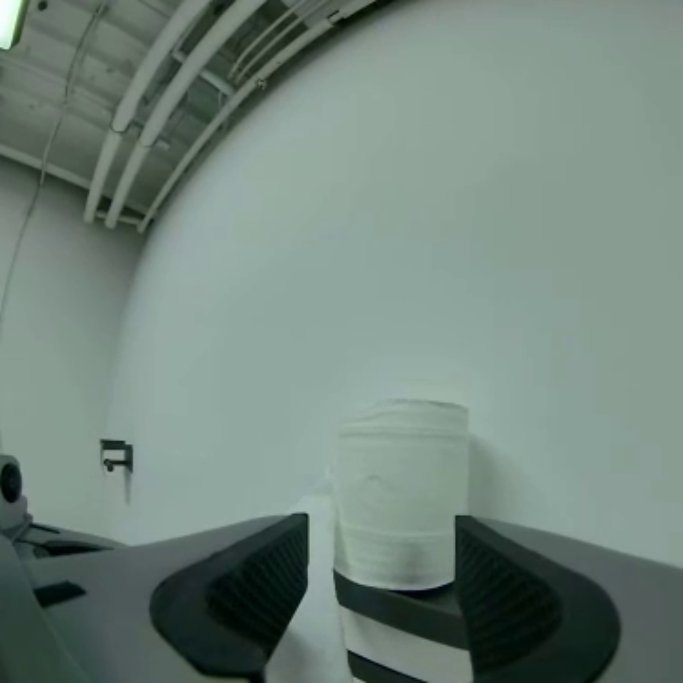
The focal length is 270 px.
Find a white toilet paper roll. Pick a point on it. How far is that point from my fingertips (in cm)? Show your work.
Where the fingertips would meet: pixel (362, 511), depth ≈ 10.7 cm
White toilet paper roll: pixel (403, 456), depth ≈ 14.0 cm
Ahead = object depth - fingertip depth = 14.0 - 10.7 = 3.3 cm
Right of the fingertips ≈ 2.0 cm
Down from the fingertips ≈ -1.5 cm
Distance = √(ahead² + right² + down²) = √(3.3² + 2.0² + (-1.5)²) = 4.1 cm
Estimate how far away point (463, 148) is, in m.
0.235
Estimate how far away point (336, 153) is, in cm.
35.6
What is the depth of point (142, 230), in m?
1.500
